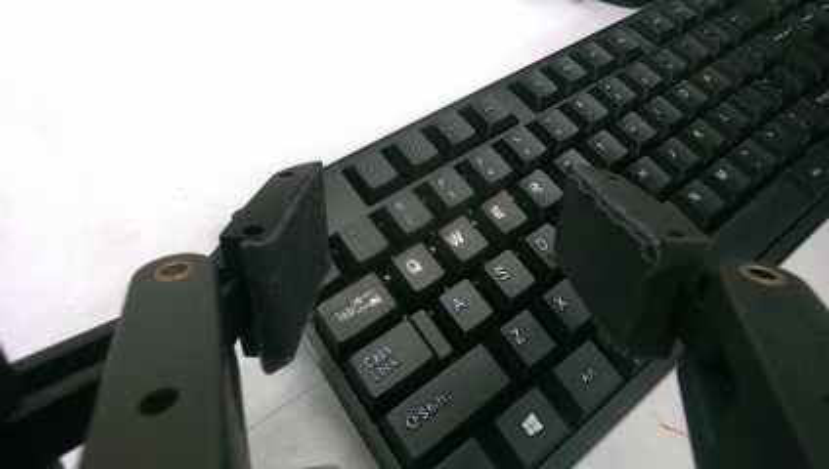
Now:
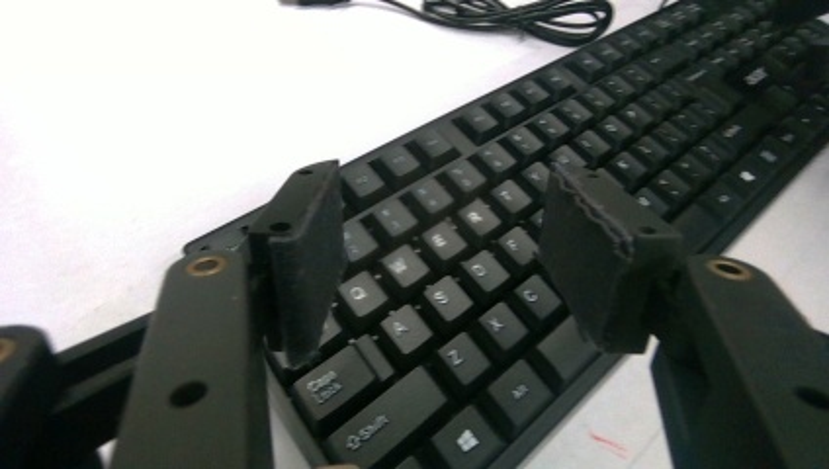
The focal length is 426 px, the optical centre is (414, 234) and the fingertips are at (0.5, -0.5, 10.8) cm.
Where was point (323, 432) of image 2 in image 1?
[380, 410]
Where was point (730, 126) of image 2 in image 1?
[823, 90]
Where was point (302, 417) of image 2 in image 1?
[357, 393]
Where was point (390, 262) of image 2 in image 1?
[446, 235]
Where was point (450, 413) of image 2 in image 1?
[514, 395]
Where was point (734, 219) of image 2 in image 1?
[825, 197]
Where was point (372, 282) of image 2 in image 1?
[428, 254]
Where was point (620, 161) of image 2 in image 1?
[695, 129]
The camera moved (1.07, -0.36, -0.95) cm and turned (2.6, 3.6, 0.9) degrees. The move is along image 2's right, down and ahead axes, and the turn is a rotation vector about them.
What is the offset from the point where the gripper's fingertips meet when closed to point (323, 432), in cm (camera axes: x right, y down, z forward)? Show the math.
In image 1: (380, 410)
Lens distortion: small
Corrected for the turn = (380, 410) rotated by (-2.6, -3.6, -0.9) degrees = (355, 435)
Shift in x = 355 - 323 = 32 px
Pixels from centre = 355 - 414 = -59 px
Depth = (focal length * move right - pixels from centre * move ahead) / shift = (426 * 1.07 - (-59) * (-0.95)) / 32 = (455.82 - 56.05) / 32 = 399.77 / 32 = 12.5 cm
Right of the camera = (x - centre x) * depth / focal length = (323 - 414) * 12.5 / 426 = -2.7 cm
Down from the camera = (y - centre y) * depth / focal length = (432 - 234) * 12.5 / 426 = 5.8 cm
From the fingertips = (right, down, depth) - fingertips = (-2.7, 5.8, 12.5) - (0.5, -0.5, 10.8) = (-3.2, 6.3, 1.7) cm
Between the fingers? no
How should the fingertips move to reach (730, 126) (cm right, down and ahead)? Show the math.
In image 1: (823, 90)
Lens distortion: small
Corrected for the turn = (823, 90) rotated by (-2.6, -3.6, -0.9) degrees = (767, 113)
Shift in x = 767 - 730 = 37 px
Pixels from centre = 767 - 414 = 353 px
Depth = (focal length * move right - pixels from centre * move ahead) / shift = (426 * 1.07 - 353 * (-0.95)) / 37 = (455.82 - (-335.35)) / 37 = 791.17 / 37 = 21.4 cm
Right of the camera = (x - centre x) * depth / focal length = (730 - 414) * 21.4 / 426 = 15.9 cm
Down from the camera = (y - centre y) * depth / focal length = (126 - 234) * 21.4 / 426 = -5.4 cm
From the fingertips = (right, down, depth) - fingertips = (15.9, -5.4, 21.4) - (0.5, -0.5, 10.8) = (15.4, -4.9, 10.6) cm
Between the fingers? no
